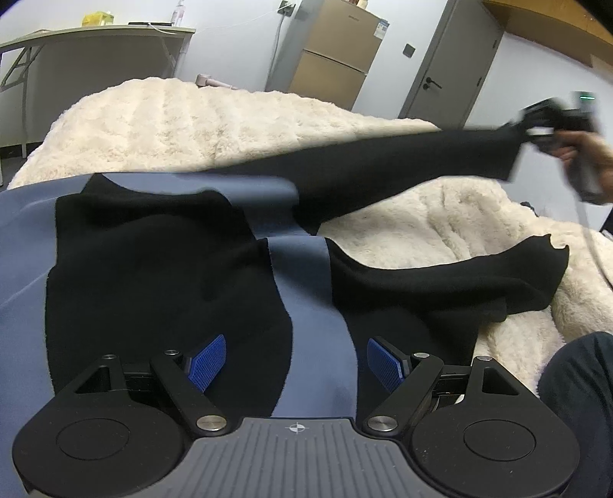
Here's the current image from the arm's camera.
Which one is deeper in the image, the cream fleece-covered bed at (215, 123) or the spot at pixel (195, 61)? The spot at pixel (195, 61)
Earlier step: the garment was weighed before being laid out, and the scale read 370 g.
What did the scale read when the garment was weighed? 370 g
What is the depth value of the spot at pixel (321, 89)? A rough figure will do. Approximately 1234 mm
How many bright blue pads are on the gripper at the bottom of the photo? There are two bright blue pads on the gripper.
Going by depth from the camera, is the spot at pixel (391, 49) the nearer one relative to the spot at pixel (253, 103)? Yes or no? No
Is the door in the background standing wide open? No, the door in the background is closed.
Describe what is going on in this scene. A black and grey-blue piece of clothing is spread over a fluffy cream surface, with a gripper in the foreground. At the right, a blurry device with a hand beside it appears to be holding up part of the fabric. Behind are a table, cabinets, white walls and a grey door.
